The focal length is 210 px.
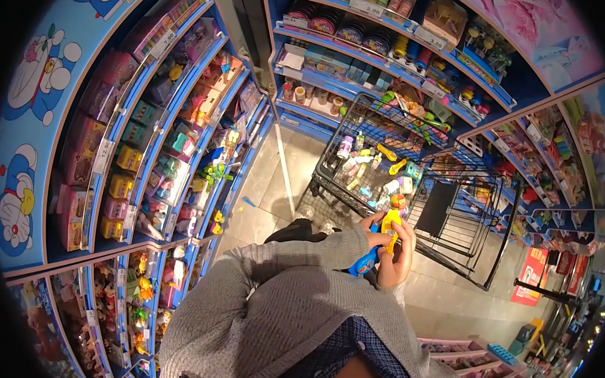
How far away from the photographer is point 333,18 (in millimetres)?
519

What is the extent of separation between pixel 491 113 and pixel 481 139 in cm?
36.3

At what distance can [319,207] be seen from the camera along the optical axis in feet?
4.72

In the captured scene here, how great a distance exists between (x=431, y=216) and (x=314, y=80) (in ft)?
2.73

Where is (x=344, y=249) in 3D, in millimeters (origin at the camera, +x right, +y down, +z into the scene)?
(68, 100, 330)

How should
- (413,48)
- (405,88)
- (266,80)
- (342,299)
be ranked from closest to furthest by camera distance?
1. (342,299)
2. (413,48)
3. (405,88)
4. (266,80)

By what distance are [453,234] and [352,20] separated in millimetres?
928

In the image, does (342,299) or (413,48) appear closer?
(342,299)

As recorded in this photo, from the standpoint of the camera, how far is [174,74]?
52.9 centimetres

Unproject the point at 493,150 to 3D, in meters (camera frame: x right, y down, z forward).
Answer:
(1.060, -0.221, 0.777)

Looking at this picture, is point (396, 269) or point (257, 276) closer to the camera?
point (396, 269)

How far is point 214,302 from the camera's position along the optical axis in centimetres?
20.6

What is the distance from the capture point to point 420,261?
1.43 metres

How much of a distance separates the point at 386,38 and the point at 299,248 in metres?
0.69

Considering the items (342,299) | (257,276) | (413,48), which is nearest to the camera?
(342,299)

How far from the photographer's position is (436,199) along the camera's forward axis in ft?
2.83

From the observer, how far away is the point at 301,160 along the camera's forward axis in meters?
1.45

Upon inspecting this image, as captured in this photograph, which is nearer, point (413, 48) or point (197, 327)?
point (197, 327)

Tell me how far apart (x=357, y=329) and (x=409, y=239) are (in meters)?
0.20

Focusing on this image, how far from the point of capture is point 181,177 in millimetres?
789

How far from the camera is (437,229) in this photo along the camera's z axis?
77.9cm

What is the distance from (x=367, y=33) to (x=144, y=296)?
1.47 m

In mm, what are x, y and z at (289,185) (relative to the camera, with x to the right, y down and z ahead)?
(-92, -21, 1452)
